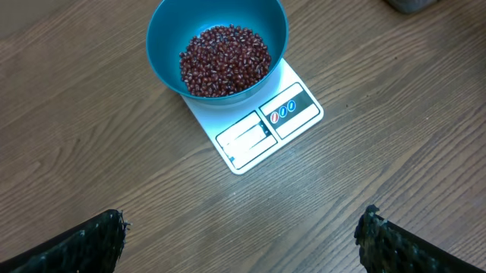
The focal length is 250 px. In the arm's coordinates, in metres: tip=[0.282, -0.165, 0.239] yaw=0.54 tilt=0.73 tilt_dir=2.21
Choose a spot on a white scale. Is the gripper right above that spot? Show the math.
White scale: pixel (252, 126)
Spot straight below the gripper: (258, 211)
Offset right in the picture ≈ -0.007 m
Offset up in the picture ≈ 0.114 m
Picture right, in the arm's axes = (cos(yaw), sin(yaw)) = (cos(0.54), sin(0.54)) = (0.858, 0.514)
Picture up, in the arm's axes = (-sin(yaw), cos(yaw)) = (-0.514, 0.858)
Move = offset right × picture right + offset up × picture up = -0.007 × (0.858, 0.514) + 0.114 × (-0.514, 0.858) = (-0.065, 0.094) m
New position = tip + move = (0.282, -0.165) + (-0.065, 0.094) = (0.217, -0.071) m
Distance to move = √((-0.065)² + 0.094²) = 0.114 m
Lined up (within 0.02 m)? 0.114 ≥ 0.02, so no
